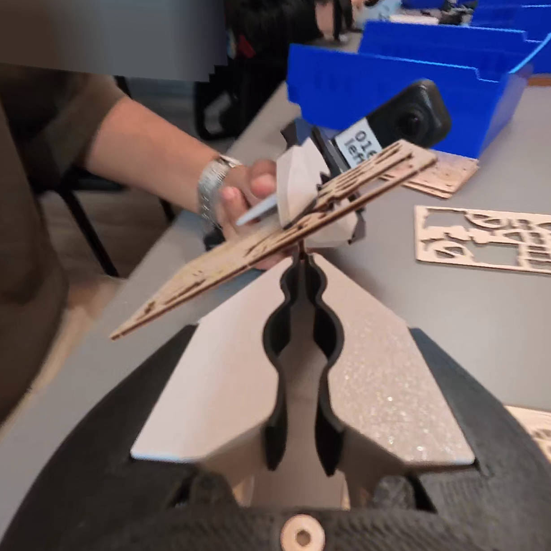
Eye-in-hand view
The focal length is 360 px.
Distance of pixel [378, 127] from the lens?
27.1 cm
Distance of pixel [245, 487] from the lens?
17.3 cm
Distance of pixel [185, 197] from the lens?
37.8 cm
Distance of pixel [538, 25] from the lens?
60.1 cm
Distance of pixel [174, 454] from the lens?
6.5 cm
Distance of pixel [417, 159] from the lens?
13.2 cm
